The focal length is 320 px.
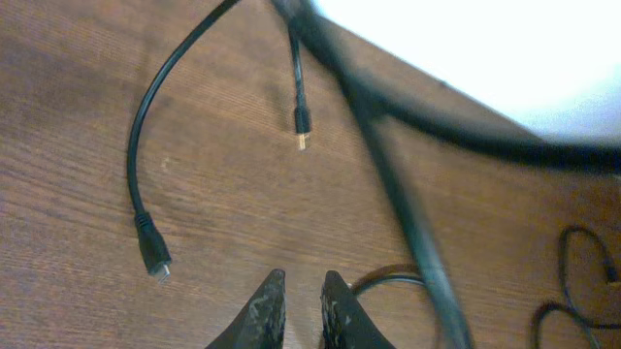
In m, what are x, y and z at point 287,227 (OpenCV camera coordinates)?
(-0.019, 0.042, 0.258)

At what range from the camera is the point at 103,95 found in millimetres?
219

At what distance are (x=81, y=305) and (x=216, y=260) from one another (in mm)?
82

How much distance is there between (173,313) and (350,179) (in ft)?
0.59

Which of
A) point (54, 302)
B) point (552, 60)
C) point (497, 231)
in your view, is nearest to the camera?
point (54, 302)

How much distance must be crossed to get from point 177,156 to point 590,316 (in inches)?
21.77

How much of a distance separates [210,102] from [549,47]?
341 millimetres

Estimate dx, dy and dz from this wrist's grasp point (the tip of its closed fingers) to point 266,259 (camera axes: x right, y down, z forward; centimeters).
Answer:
(-3.4, 3.1, 14.9)

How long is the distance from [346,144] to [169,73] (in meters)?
0.17

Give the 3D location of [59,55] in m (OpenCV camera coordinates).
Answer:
(-0.172, -0.082, 0.213)

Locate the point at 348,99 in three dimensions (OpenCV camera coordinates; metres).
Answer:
(0.038, -0.077, 0.320)

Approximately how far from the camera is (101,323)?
18.9 cm

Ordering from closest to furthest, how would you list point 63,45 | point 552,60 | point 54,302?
point 54,302
point 63,45
point 552,60

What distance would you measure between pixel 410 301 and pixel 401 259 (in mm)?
39

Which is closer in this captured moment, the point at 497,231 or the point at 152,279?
the point at 152,279

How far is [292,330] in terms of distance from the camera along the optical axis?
0.24 m

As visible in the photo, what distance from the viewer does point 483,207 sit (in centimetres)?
37.6

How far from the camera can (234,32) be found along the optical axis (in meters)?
0.28

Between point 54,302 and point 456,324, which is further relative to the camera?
point 456,324

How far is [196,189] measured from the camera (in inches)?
9.16

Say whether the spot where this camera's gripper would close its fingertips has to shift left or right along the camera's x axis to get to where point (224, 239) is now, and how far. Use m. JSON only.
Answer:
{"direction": "left", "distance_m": 0.063}

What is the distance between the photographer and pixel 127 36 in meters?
0.24

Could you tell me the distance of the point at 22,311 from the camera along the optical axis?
175 millimetres

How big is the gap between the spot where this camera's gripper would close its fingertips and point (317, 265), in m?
0.17

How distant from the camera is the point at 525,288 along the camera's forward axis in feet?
1.23

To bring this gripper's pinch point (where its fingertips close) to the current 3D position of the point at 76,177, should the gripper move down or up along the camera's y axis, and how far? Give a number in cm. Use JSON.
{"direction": "up", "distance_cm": 3.2}

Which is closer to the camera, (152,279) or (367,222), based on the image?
(152,279)
